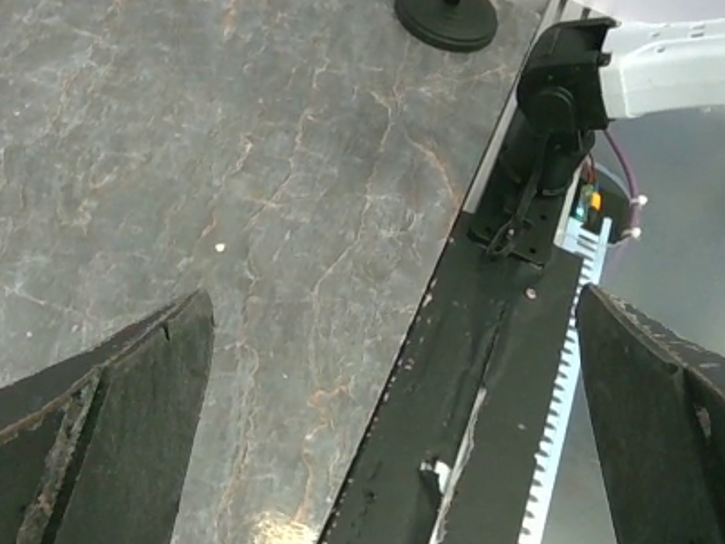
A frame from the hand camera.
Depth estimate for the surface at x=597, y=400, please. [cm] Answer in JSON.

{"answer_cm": 13}

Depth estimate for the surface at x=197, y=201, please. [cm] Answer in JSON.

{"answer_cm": 54}

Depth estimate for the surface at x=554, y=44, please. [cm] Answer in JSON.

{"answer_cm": 53}

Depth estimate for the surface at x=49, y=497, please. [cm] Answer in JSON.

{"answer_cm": 8}

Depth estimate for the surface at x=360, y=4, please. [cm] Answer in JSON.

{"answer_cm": 71}

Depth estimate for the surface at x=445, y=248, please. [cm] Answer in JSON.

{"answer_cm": 57}

